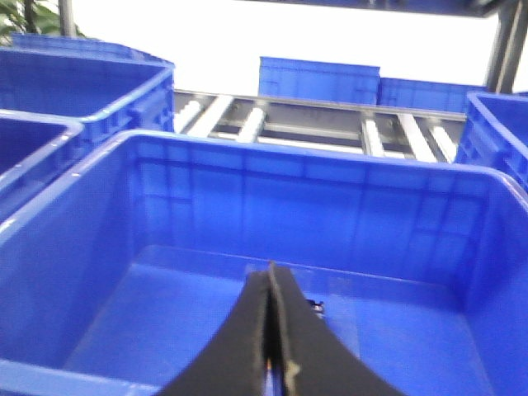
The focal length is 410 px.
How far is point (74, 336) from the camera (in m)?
0.397
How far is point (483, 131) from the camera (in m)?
0.615
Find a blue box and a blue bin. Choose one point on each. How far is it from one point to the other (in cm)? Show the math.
Blue box: at (409, 94), depth: about 168.1 cm
Blue bin: at (285, 77), depth: about 143.7 cm
Difference across the image: about 52.6 cm
Depth difference = 168.1 - 143.7 = 24.4 cm
Straight-line distance = sqrt(difference across the image^2 + depth difference^2) = sqrt(52.6^2 + 24.4^2) = 58.0 cm
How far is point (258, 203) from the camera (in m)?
0.486
